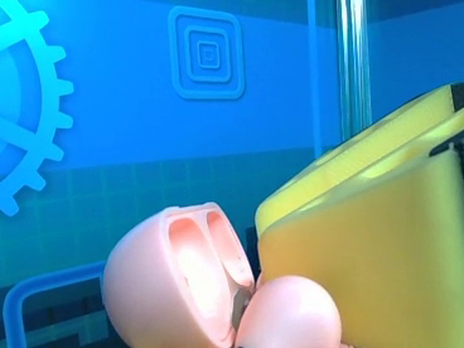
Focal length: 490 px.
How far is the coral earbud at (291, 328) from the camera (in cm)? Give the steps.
Actual span ~ 1.4 cm
Edge pixels: (238, 328), (341, 328)
Span in the image = 341 - 238 = 103 px
Depth = focal length * actual span / span in the image = 490 * 1.4 / 103 = 6.7 cm
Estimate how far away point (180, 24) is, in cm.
61.6
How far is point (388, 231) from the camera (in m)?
0.07
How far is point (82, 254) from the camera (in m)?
0.54
